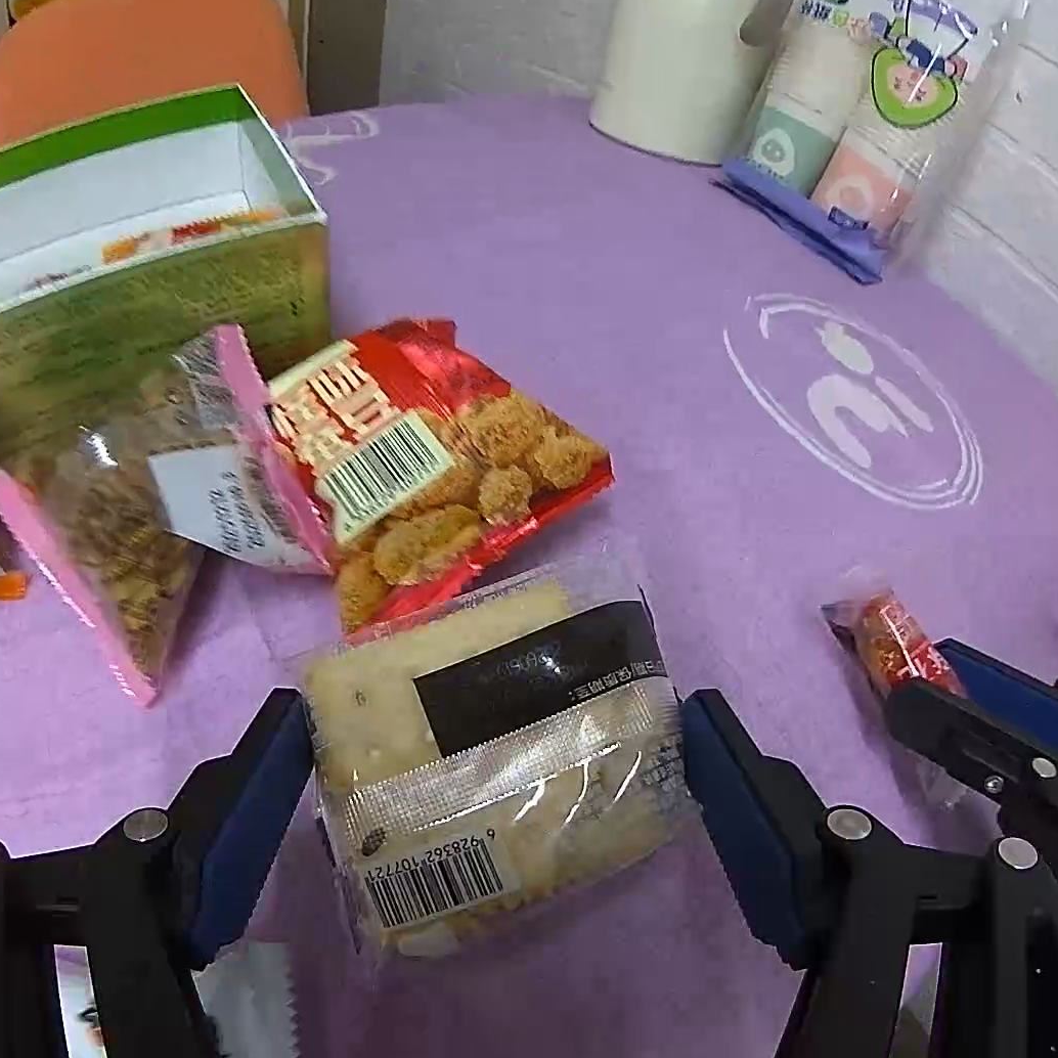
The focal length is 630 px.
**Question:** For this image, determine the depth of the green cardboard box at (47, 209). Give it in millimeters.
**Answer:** ~247 mm

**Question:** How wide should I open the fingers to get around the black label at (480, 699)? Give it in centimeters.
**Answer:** ~1.5 cm

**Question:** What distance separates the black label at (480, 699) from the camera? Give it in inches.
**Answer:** ~4.3 in

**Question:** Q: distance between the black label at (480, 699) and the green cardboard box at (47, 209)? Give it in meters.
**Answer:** ~0.350 m

